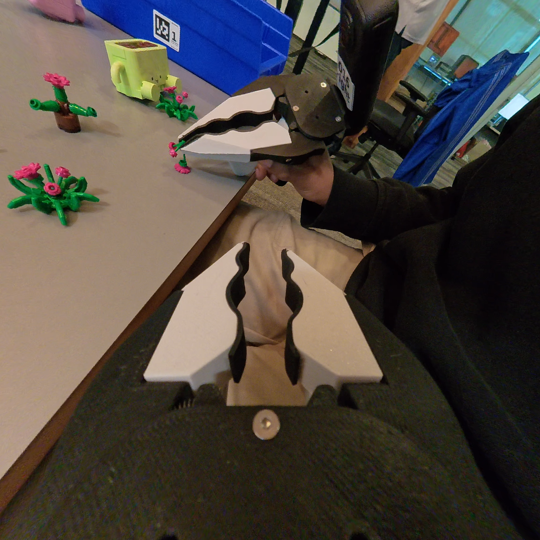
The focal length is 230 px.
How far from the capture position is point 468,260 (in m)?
0.195

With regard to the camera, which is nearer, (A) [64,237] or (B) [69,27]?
(A) [64,237]

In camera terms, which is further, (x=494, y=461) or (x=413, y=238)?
(x=413, y=238)

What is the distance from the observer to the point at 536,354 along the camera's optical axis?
13.7 centimetres

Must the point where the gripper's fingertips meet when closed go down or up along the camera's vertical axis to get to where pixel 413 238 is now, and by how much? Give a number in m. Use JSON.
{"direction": "up", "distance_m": 0.020}

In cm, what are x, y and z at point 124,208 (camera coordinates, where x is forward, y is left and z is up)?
(17.5, 11.3, 4.7)

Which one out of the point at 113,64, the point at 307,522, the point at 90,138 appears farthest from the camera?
the point at 113,64

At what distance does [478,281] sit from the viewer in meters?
0.181

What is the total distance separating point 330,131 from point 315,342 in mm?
212

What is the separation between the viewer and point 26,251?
13.3 centimetres

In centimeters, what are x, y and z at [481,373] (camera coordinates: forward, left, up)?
(14.8, -13.8, -6.8)

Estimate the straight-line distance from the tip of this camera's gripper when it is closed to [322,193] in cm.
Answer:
17.9

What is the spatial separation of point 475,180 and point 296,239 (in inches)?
7.50

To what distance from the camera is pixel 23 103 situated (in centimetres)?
19.3

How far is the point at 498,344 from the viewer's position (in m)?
0.152

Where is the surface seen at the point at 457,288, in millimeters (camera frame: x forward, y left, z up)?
(192, -159, -16)

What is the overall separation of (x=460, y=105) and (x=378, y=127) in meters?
0.441

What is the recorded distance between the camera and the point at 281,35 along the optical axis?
0.438 metres

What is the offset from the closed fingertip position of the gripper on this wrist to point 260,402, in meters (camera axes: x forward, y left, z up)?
(0.037, 0.008, -0.125)

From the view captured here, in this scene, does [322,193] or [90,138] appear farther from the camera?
[322,193]

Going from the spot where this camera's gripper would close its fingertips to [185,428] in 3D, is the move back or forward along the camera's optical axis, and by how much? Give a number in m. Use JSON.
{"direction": "back", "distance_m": 0.103}

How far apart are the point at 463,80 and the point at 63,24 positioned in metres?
1.952

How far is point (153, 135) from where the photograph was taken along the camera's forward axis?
0.239 meters

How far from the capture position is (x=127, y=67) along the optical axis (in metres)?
0.236

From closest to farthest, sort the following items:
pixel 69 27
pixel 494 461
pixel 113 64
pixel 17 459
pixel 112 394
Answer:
pixel 112 394 < pixel 17 459 < pixel 494 461 < pixel 113 64 < pixel 69 27

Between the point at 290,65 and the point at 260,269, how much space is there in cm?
440.8

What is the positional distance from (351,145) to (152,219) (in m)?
2.529
